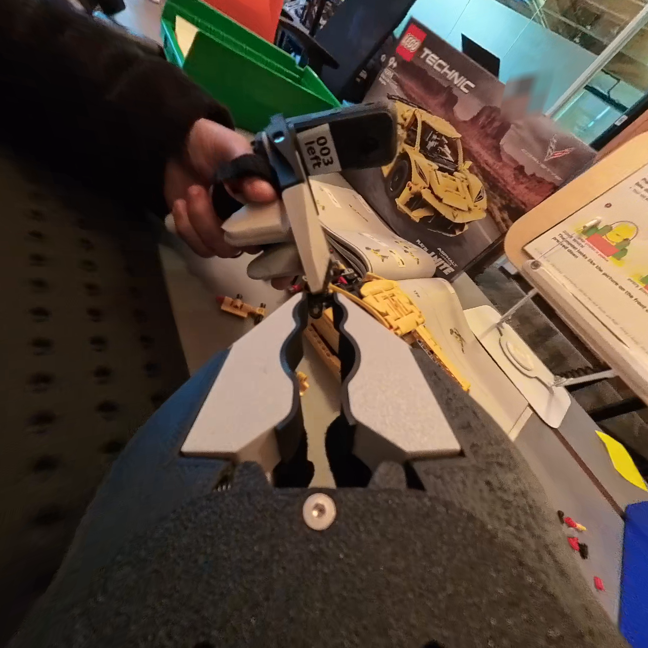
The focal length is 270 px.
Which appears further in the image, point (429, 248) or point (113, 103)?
point (429, 248)

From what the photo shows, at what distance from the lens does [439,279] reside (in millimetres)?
472

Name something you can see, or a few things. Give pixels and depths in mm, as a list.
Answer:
- sign stand [578,263]: 368 mm
- open instruction booklet [378,252]: 401 mm
- green bin [252,70]: 428 mm

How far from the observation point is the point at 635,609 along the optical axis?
0.854 feet

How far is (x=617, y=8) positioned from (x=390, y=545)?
5.078 meters

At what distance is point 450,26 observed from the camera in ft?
11.629

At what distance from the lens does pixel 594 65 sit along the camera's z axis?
8.646 ft

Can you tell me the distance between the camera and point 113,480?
0.190ft

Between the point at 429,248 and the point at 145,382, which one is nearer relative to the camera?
the point at 145,382

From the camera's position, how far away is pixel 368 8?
1085 mm

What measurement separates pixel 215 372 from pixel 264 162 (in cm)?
13.8

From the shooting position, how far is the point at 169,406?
74 millimetres

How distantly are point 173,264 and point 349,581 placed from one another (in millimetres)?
271

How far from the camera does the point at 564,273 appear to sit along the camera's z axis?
1.224ft

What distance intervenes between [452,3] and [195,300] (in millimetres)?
5545

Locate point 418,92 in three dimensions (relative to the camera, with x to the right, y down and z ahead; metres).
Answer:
(0.167, -0.409, 0.481)

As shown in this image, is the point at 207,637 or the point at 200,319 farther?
the point at 200,319

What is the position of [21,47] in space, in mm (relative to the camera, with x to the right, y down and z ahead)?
(-212, -194, 191)
